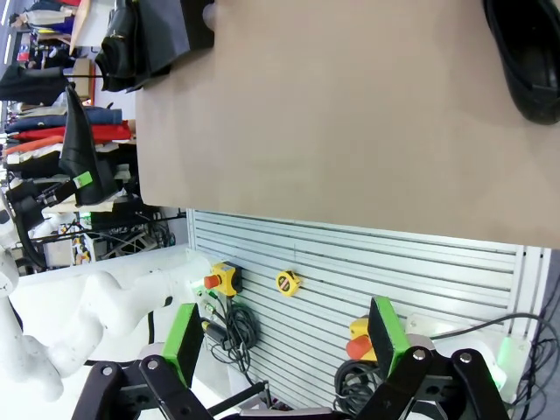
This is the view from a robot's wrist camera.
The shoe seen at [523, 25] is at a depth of 19.6 cm.
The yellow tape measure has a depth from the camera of 74.1 cm.
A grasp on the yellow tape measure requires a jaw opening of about 5.8 cm.
